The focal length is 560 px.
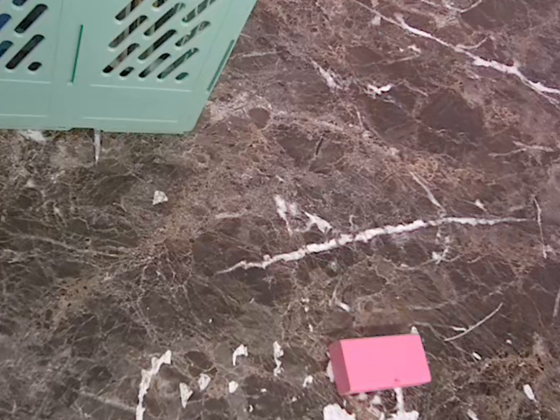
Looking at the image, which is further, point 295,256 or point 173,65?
point 295,256

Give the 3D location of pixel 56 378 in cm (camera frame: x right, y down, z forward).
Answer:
(-11.6, 8.1, 27.6)

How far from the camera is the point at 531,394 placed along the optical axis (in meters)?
0.406

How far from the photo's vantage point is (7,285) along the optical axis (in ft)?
0.931

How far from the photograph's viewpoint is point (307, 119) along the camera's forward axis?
1.390ft

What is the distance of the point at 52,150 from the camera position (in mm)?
325

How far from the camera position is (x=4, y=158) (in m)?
0.311

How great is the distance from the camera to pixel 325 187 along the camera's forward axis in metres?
0.405

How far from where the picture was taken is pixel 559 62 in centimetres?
60.4

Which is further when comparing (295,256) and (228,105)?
(228,105)

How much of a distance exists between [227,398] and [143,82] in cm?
17.3

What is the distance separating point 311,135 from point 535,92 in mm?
267

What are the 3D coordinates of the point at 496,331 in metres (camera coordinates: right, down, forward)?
(0.153, 0.082, 0.417)

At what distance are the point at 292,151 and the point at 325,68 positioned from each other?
0.088 meters

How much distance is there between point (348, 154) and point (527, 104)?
0.724 feet

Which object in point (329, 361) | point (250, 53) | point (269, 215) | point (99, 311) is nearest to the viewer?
point (99, 311)

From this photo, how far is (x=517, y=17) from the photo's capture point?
607mm

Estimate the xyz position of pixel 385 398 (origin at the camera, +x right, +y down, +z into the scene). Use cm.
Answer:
(6.3, 11.0, 35.3)

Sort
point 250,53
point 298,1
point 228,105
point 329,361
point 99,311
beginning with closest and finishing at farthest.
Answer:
point 99,311
point 329,361
point 228,105
point 250,53
point 298,1

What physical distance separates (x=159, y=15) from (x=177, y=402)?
189mm

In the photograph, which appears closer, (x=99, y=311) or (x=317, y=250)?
(x=99, y=311)

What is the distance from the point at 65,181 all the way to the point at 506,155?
1.207 ft

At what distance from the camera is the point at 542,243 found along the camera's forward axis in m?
0.477
